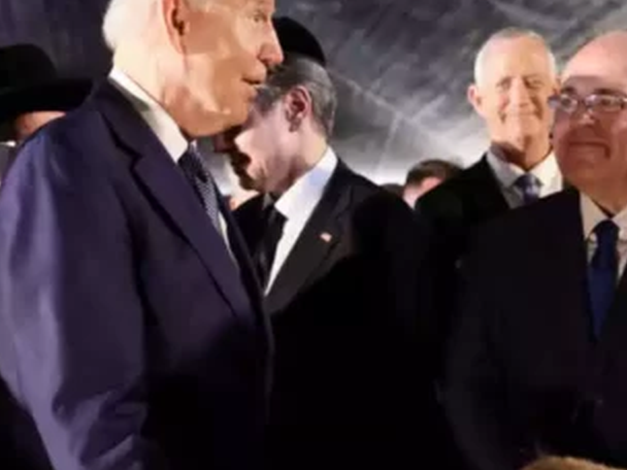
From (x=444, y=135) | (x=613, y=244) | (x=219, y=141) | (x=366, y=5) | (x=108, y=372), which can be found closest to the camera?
(x=108, y=372)

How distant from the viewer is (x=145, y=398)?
1.34m

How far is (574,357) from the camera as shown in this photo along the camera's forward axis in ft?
6.07

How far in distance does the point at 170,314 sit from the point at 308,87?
950 millimetres

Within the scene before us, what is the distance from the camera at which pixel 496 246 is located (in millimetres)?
1996

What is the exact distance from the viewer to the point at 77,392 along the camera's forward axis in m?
1.29

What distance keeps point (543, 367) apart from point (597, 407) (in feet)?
0.33

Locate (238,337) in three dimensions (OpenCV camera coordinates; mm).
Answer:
(-86, 117, 1437)

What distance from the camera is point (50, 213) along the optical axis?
1.34m

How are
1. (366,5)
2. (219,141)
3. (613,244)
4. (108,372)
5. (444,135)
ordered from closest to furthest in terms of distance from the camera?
(108,372) → (613,244) → (219,141) → (366,5) → (444,135)

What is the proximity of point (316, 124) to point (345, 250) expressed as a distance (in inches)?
9.8

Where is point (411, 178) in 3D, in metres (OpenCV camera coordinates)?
(0.33, -0.19, 4.32)

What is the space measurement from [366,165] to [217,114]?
534 cm

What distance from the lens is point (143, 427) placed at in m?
1.33

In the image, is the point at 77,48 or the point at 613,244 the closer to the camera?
the point at 613,244

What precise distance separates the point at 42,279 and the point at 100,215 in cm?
9

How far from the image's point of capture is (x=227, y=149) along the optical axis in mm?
2342

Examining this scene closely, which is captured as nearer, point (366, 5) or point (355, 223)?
point (355, 223)

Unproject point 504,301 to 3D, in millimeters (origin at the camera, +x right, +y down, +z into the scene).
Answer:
(290, 102, 1924)

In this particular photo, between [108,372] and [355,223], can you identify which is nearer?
[108,372]

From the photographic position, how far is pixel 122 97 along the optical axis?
1451 millimetres

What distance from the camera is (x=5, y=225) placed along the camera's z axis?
1.37 m

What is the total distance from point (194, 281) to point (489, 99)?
5.10ft
